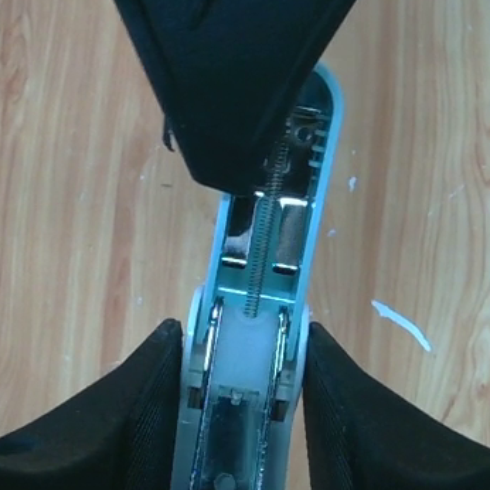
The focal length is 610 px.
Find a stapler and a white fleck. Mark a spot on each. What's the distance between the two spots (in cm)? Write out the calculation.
Stapler: pixel (257, 248), depth ≈ 12.9 cm
White fleck: pixel (402, 322), depth ≈ 28.1 cm
Difference across the image ≈ 7.7 cm
Depth difference = 28.1 - 12.9 = 15.2 cm
Straight-line distance = √(difference across the image² + depth difference²) = √(7.7² + 15.2²) = 17.0 cm
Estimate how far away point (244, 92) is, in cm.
11.2
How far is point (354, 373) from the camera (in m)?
0.106
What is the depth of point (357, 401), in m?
0.093
